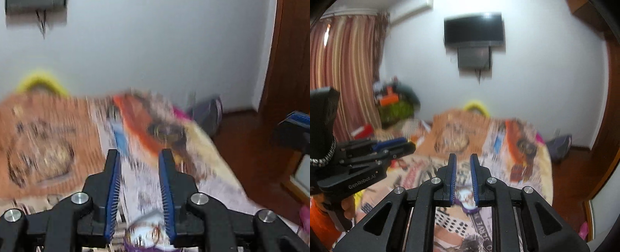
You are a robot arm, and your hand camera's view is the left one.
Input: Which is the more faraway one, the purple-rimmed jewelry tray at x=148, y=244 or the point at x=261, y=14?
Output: point at x=261, y=14
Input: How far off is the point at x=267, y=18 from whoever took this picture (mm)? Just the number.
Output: 1820
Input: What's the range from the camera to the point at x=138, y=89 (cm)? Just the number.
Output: 165.9
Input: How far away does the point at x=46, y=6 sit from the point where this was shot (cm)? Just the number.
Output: 105.6
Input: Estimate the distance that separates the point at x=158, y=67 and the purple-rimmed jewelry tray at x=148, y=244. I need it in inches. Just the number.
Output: 56.8
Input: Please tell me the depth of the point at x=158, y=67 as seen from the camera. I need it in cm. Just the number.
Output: 163.3
